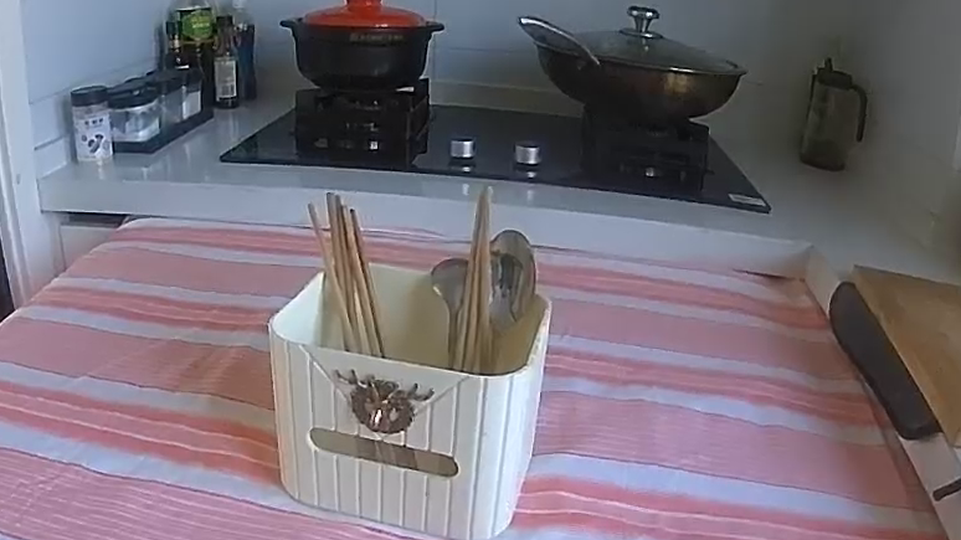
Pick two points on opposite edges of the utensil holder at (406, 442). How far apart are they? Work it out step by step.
Physical size ~ 16.2 cm
Edges: (273, 376), (536, 423)
Apparent size = sqrt((536 - 273)**2 + (423 - 376)**2) = 267 px
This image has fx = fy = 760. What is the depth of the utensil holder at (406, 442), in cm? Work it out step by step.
Distance from the camera = focal length * physical size / apparent size = 760 * 16.2 / 267 = 46.1 cm
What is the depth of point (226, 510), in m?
0.497
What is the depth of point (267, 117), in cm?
125.5
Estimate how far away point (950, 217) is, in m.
0.804
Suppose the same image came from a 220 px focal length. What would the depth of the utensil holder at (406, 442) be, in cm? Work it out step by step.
Distance from the camera = focal length * physical size / apparent size = 220 * 16.2 / 267 = 13.3 cm
